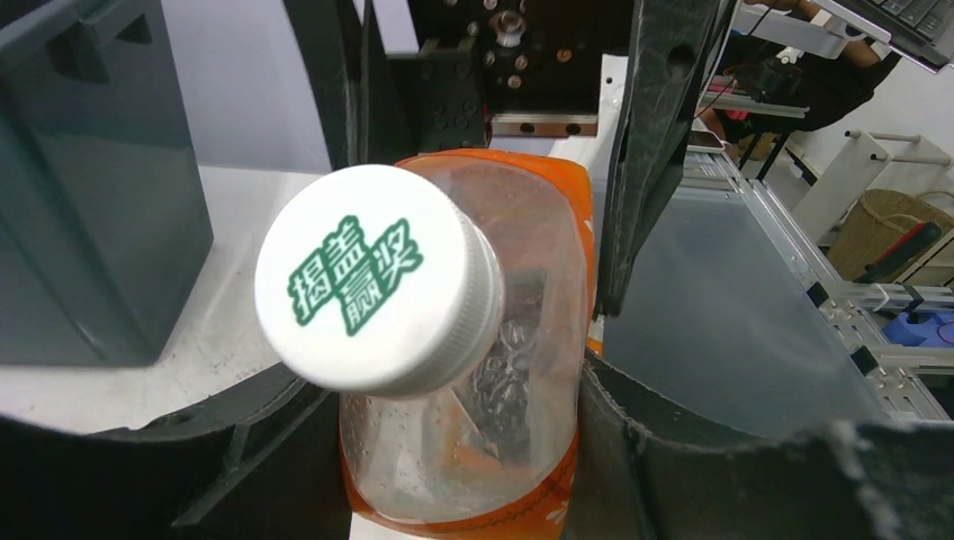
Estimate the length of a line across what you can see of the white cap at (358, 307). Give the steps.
Physical size ≈ 3.3 cm
Opposite edges: (295, 371), (457, 209)
Apparent size = √((457 − 295)² + (371 − 209)²) = 229 px
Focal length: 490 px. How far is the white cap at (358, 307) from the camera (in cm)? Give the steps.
Distance from the camera = focal length × physical size ÷ apparent size = 490 × 3.3 ÷ 229 = 7.1 cm
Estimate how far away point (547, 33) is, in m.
0.177
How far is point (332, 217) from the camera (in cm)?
7.4
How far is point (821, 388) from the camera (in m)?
0.636
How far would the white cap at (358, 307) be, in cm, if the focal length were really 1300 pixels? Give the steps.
Distance from the camera = focal length × physical size ÷ apparent size = 1300 × 3.3 ÷ 229 = 18.7 cm
